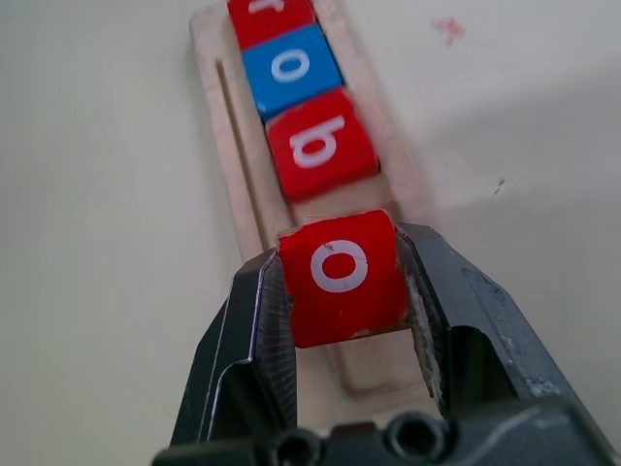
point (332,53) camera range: 14.2cm
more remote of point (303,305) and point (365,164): point (365,164)
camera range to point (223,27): 15.8cm
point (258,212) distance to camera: 13.2cm
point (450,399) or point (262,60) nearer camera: point (450,399)
